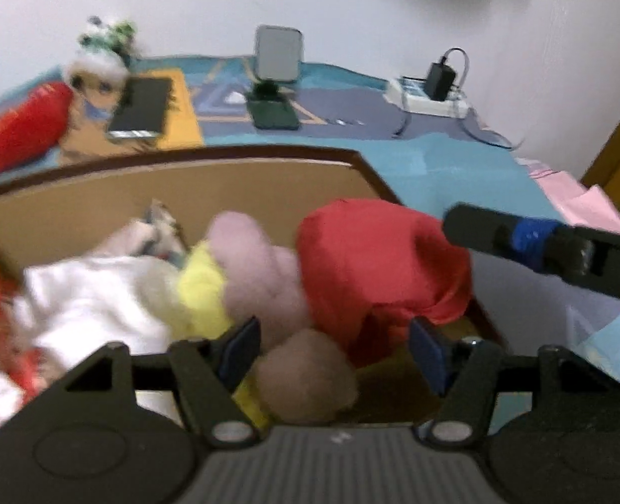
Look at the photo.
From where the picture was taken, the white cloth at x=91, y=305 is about 7.0 inches away.
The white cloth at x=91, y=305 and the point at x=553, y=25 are 40.1 inches apart.
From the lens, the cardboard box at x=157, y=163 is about 9.6 inches away.
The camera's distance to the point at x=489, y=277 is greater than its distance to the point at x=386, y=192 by 4.7 inches.
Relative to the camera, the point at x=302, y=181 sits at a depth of 11.9 inches.
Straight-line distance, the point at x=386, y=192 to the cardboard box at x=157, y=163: 6.7 inches.
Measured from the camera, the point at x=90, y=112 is 16.1 inches away.
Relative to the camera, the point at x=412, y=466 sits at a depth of 2.0 inches.
